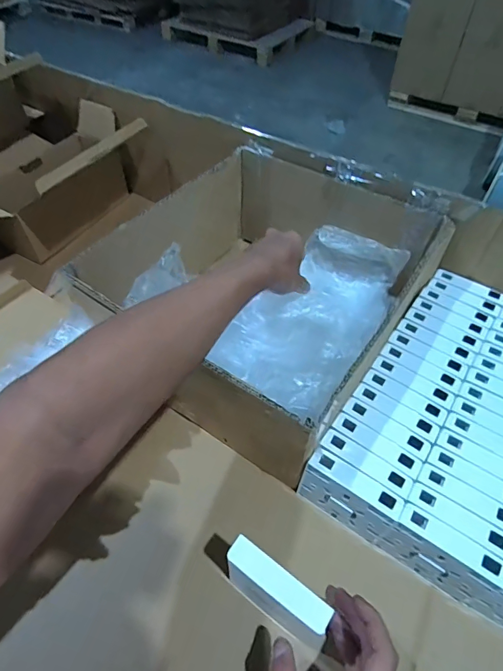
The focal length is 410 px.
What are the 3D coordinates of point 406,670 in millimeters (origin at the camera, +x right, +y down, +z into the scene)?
(132, 285, 345)

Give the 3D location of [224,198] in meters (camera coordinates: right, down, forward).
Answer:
(-0.041, -0.207, 0.613)

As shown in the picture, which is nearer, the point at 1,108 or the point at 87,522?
the point at 87,522

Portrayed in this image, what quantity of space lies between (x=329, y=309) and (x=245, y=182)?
0.229 metres

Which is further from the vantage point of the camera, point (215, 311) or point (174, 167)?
point (174, 167)

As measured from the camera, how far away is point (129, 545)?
1.285 feet

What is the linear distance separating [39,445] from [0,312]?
31.7 centimetres

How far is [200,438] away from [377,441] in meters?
0.198

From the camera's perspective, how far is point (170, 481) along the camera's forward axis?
1.423 ft

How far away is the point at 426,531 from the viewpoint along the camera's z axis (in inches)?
13.07

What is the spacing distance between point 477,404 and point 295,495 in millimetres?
205

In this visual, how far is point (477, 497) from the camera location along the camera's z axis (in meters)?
0.348

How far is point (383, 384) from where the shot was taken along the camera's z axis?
41.6cm

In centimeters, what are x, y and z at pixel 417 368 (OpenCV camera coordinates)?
(17.5, 3.5, 42.8)

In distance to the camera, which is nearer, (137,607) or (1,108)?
(137,607)

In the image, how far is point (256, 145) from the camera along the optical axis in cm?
55.4

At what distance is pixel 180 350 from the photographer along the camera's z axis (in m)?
0.300

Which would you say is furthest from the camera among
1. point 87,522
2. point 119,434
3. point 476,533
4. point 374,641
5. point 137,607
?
point 87,522

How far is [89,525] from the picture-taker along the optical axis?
407 millimetres

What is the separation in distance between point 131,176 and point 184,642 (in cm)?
68.9

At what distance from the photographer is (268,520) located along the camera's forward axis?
409 millimetres

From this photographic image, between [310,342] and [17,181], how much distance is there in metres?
0.542

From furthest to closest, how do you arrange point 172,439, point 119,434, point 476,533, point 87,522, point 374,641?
point 172,439 → point 87,522 → point 476,533 → point 374,641 → point 119,434
